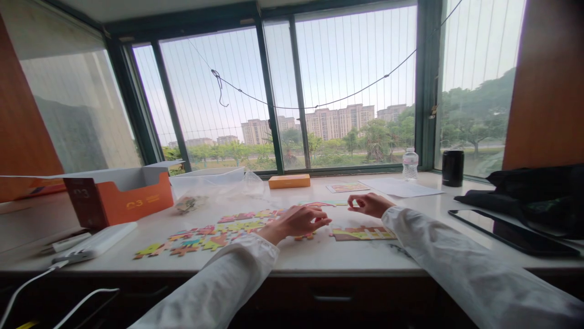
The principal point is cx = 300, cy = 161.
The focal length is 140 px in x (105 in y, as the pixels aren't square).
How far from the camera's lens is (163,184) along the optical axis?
0.606m

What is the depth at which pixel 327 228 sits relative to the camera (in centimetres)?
38.2

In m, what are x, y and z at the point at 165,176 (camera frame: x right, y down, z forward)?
(-0.564, 0.081, 0.606)

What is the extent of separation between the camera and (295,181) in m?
0.793

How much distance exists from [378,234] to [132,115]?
62.76 inches

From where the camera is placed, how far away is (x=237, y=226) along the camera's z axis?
0.425 meters

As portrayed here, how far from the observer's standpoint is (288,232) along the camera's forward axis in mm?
325

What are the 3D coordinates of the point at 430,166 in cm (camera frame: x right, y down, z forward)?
(86.7, 4.1, 95.6)

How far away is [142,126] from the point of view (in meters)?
0.990

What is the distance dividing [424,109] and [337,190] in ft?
2.919

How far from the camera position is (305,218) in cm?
34.2

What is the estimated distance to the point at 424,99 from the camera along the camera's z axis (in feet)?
2.911

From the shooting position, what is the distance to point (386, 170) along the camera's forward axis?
99.8 cm

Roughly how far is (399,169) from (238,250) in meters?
1.071

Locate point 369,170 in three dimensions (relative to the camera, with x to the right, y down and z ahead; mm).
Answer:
(495, 85, 1024)

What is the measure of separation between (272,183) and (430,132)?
107.1cm

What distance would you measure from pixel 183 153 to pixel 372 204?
4.306 feet

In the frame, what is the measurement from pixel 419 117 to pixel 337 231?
106.2cm
